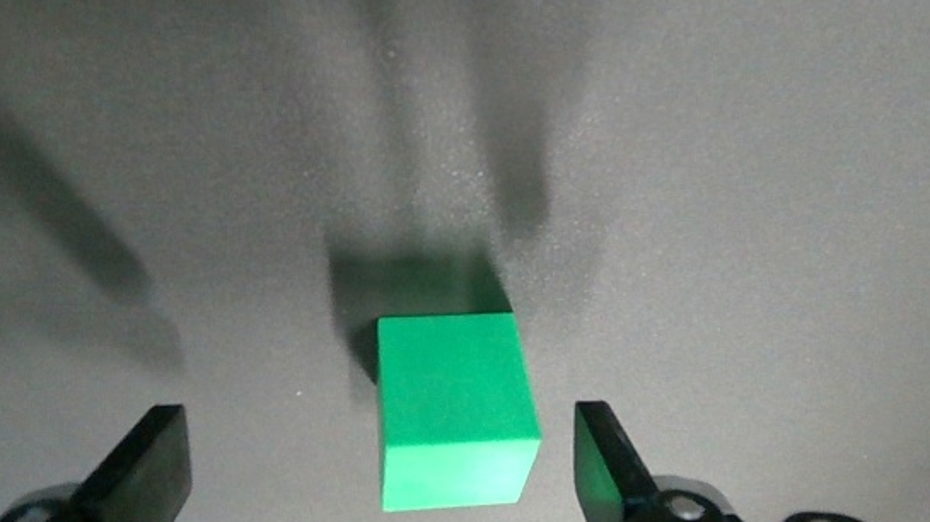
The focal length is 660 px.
For my lab report, what is the width of the small green plastic cube? Answer in millimetres. Roughly is fine. -> Approximately 35 millimetres
Along the viewing direction, how far away is the small green plastic cube? Answer in millimetres. Roughly is fine. -> Approximately 150 millimetres
